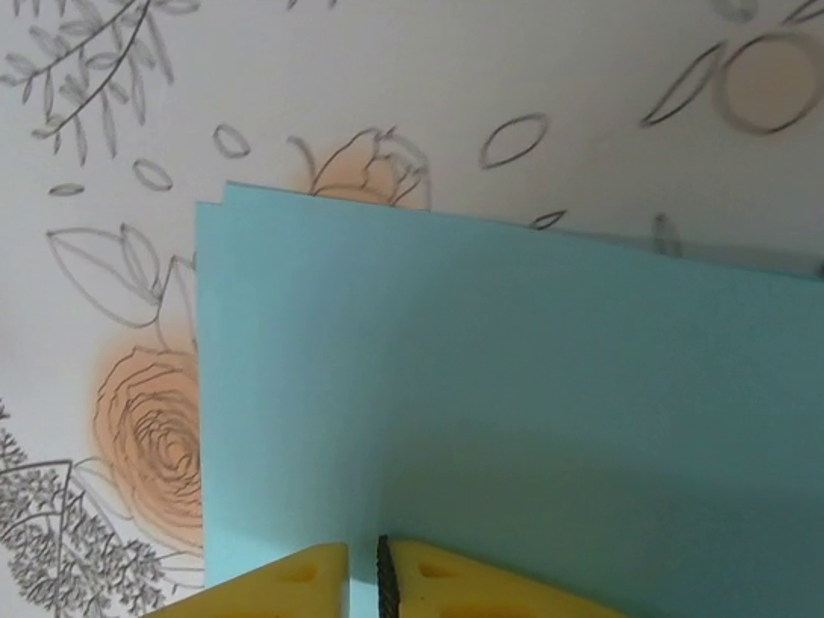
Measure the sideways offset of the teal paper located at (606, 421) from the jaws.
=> Right: 3.0 centimetres
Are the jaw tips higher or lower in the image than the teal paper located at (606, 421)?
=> Lower
